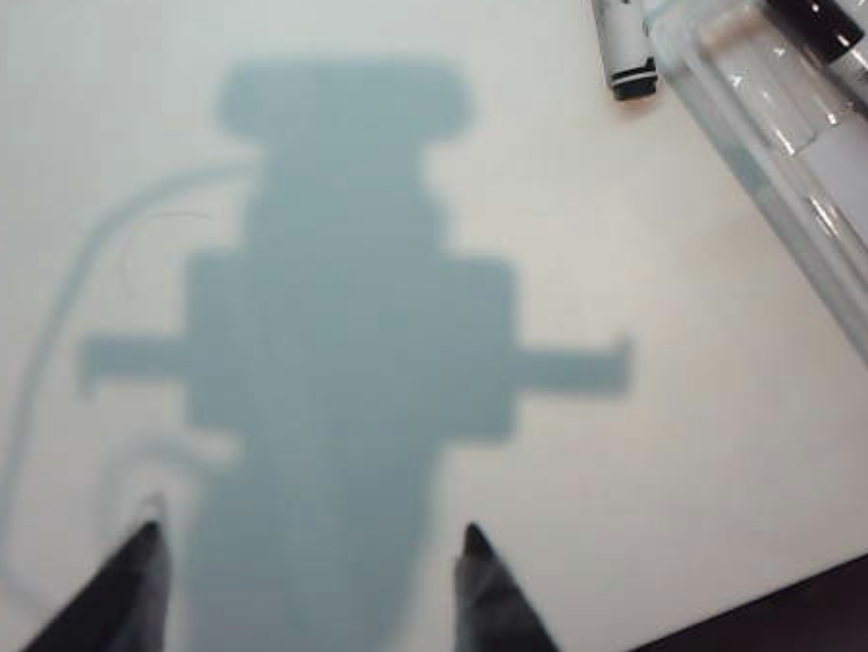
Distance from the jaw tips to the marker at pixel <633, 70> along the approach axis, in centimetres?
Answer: 22.1 cm
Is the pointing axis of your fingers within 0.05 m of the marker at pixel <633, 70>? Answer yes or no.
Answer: No
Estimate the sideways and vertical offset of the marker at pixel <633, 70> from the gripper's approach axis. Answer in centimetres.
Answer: 8.9 cm right / 2.4 cm down
